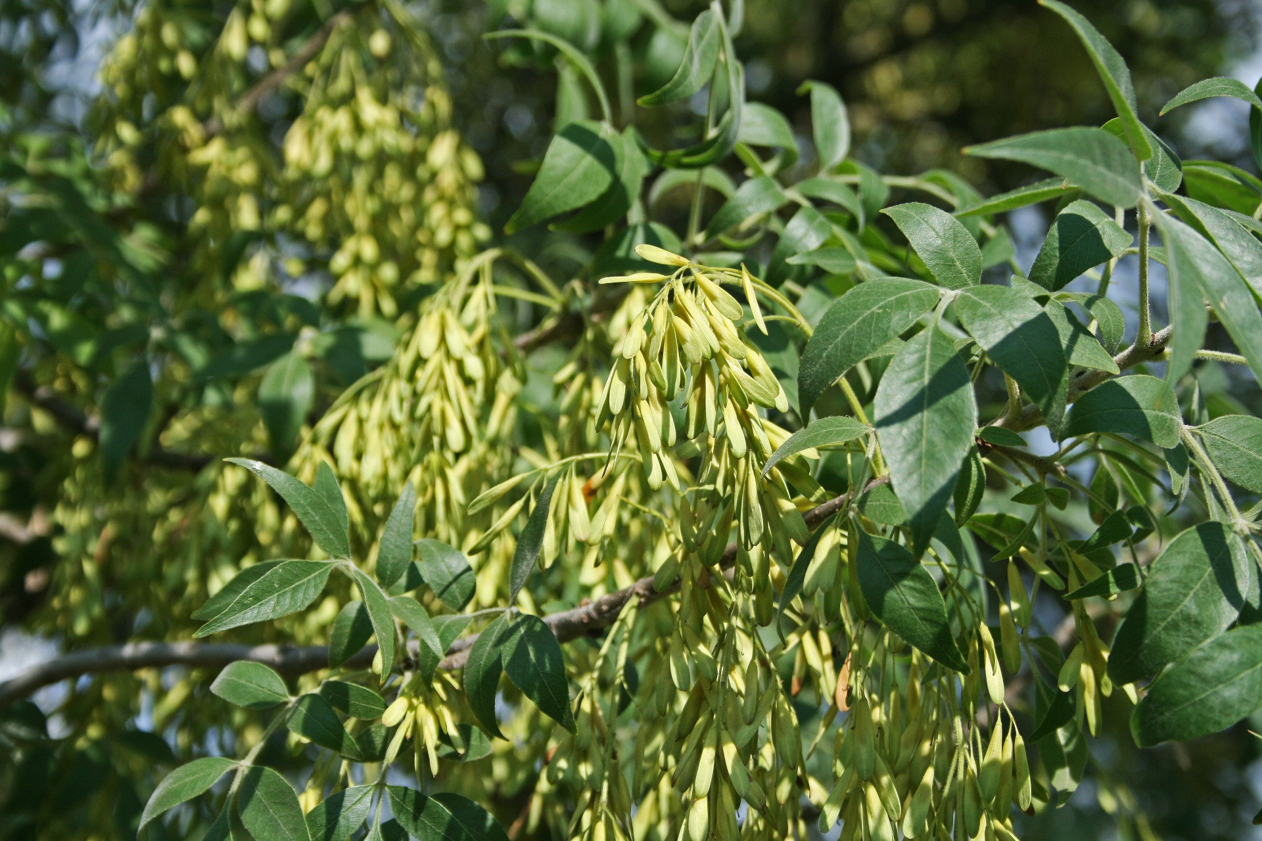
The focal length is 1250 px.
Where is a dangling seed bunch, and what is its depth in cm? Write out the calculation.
Location: (426, 415)
Edges: (365, 531), (496, 253)
Apparent span = √((496 - 365)² + (531 - 253)²) = 307 px
Real span ≈ 11.8 cm
Distance from the camera = focal length · real span / apparent span = 1250 · 11.8 / 307 = 48.0 cm
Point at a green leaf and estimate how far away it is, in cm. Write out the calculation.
Location: (924, 428)
Edges: (916, 556), (931, 326)
Apparent span = √((931 - 916)² + (556 - 326)²) = 230 px
Real span ≈ 5.9 cm
Distance from the camera = focal length · real span / apparent span = 1250 · 5.9 / 230 = 32.1 cm
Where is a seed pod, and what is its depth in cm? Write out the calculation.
Location: (1005, 780)
Edges: (1000, 818), (1011, 728)
Apparent span = √((1011 - 1000)² + (818 - 728)²) = 91 px
Real span ≈ 2.7 cm
Distance from the camera = focal length · real span / apparent span = 1250 · 2.7 / 91 = 37.1 cm
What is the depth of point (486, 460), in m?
0.48
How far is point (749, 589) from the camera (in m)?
0.37
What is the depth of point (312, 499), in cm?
40.1
